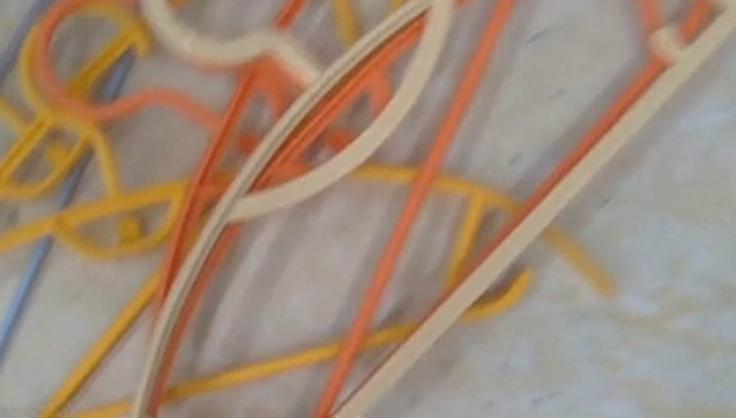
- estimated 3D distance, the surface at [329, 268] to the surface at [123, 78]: 13 cm
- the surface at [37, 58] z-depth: 37 cm
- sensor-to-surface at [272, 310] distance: 40 cm
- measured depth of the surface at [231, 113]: 38 cm
